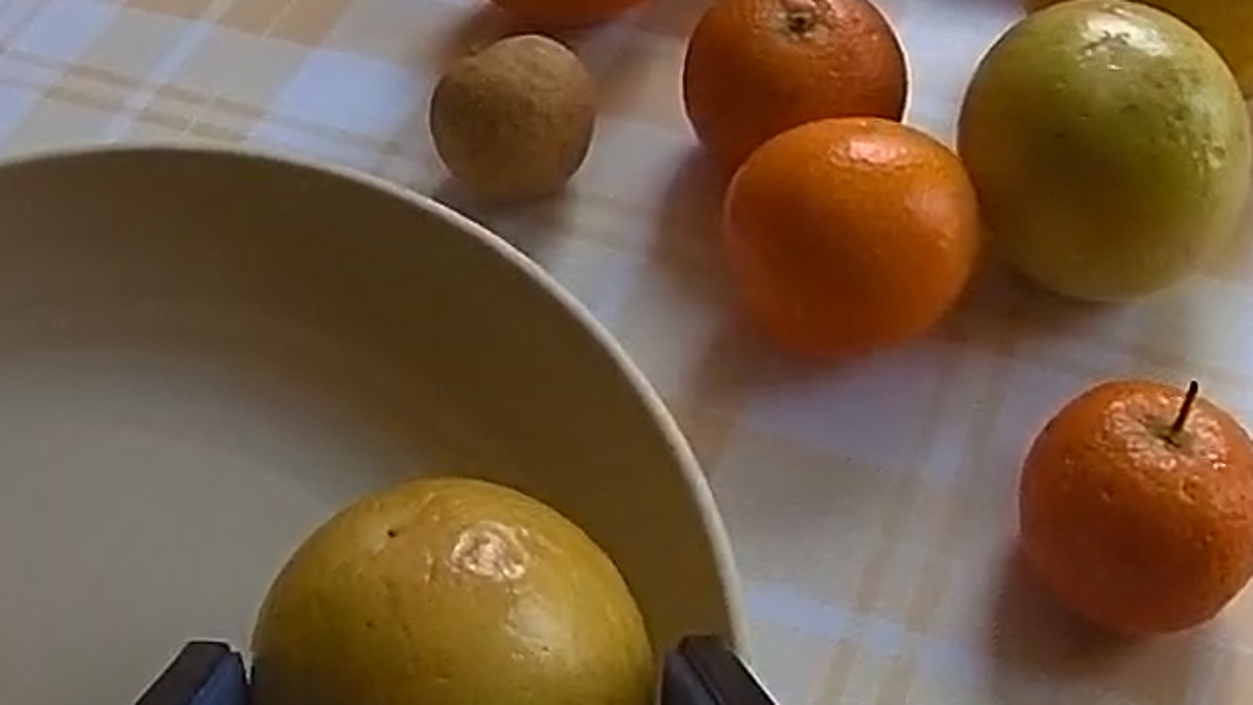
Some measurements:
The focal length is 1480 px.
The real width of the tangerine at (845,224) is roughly 3.8 cm.
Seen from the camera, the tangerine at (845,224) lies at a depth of 20.7 cm.
